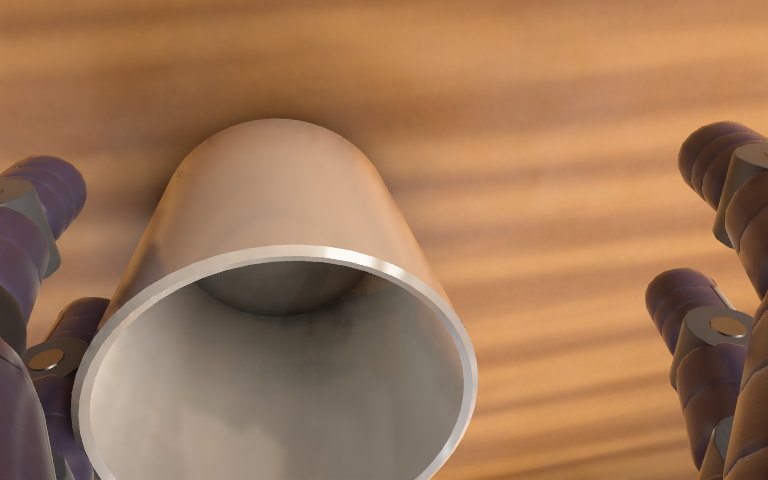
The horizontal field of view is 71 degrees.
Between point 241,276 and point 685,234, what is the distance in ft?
0.66

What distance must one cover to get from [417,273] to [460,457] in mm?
215

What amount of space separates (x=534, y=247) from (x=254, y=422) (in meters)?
0.14

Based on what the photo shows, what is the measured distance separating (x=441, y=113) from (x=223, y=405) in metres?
0.13

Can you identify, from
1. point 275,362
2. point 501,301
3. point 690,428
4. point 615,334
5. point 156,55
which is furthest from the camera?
point 615,334

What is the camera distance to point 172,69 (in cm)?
17.6

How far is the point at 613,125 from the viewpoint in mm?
216

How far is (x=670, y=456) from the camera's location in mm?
331

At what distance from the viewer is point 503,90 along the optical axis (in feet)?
0.66

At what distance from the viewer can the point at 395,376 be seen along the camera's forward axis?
6.71 inches

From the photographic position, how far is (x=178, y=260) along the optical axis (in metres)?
0.10

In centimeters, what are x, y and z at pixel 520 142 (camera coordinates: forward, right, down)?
(21.2, 5.4, -3.8)

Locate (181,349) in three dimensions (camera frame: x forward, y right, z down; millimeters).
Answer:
(175, -66, 36)

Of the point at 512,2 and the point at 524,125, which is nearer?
the point at 512,2

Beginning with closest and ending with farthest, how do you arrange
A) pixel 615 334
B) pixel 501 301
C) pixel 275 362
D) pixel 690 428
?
pixel 690 428
pixel 275 362
pixel 501 301
pixel 615 334

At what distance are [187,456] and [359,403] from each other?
0.175 ft

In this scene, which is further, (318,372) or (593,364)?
(593,364)

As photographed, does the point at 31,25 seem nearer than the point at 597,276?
Yes

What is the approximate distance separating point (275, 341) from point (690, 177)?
0.15m

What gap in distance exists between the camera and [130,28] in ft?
0.55

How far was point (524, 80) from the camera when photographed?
0.20 m

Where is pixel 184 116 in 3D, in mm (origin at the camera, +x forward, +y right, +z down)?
(184, -68, -42)

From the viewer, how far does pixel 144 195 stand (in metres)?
0.19
